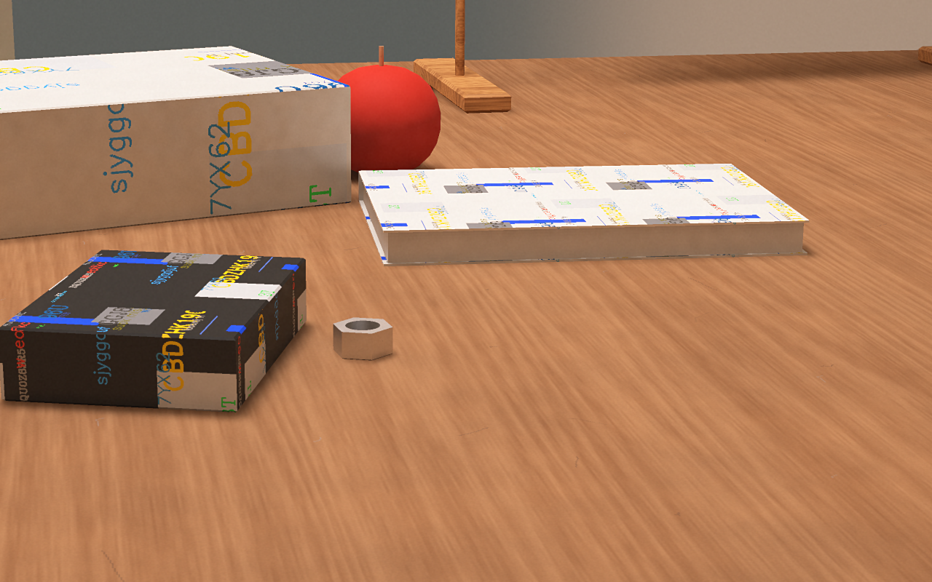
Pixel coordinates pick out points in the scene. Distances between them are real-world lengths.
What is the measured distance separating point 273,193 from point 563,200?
0.472ft

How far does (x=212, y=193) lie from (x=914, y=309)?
0.335 m

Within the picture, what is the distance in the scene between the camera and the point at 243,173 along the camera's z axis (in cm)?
90.2

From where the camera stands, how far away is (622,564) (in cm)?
50.7

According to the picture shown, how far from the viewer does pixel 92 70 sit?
95.7 centimetres

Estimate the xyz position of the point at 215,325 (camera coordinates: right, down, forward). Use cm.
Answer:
(-8.4, 1.2, 63.2)

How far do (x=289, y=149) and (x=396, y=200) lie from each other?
0.073m

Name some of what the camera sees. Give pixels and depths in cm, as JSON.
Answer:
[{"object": "nut", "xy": [362, 338], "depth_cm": 68.0}, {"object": "book", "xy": [574, 214], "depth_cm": 84.1}]

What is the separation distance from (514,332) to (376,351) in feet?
0.203

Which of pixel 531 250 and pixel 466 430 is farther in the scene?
pixel 531 250

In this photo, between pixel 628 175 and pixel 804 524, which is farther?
pixel 628 175

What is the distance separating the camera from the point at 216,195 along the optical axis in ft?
2.946

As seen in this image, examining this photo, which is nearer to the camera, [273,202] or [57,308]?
[57,308]

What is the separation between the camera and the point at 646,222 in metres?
0.827

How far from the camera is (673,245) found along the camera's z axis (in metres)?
0.830

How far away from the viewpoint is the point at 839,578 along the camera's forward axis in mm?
499

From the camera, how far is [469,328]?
0.723 meters

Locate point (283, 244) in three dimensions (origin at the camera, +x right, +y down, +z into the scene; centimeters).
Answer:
(-8.2, -2.1, 85.1)
